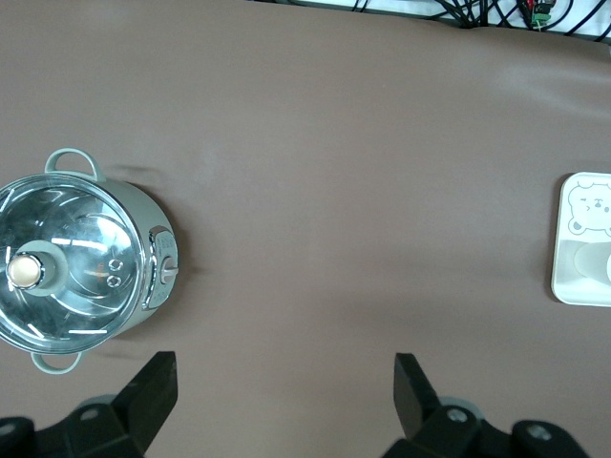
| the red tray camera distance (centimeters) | Can't see any red tray |
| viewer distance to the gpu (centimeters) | Not in the image |
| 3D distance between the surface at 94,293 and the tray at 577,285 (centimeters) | 78 |
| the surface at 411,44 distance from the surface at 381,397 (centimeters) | 60 |
